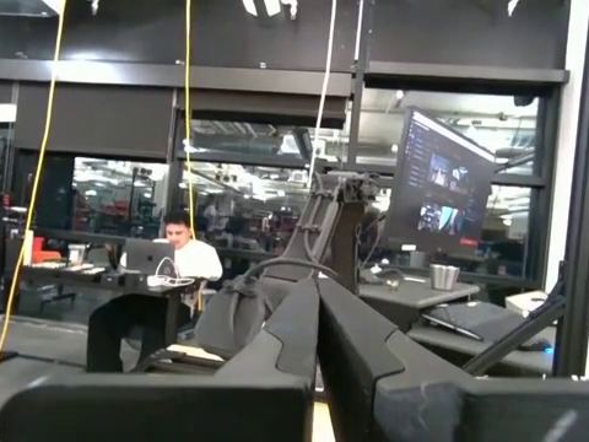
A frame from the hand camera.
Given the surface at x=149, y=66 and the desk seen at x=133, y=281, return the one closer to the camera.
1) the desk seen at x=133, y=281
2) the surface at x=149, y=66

1) the desk seen at x=133, y=281

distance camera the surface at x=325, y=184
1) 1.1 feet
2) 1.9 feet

2) 1.9 feet

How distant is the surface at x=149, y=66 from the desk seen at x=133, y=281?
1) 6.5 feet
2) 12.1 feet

1) 6.5 feet

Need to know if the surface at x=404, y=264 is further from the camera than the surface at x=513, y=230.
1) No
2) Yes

1) No

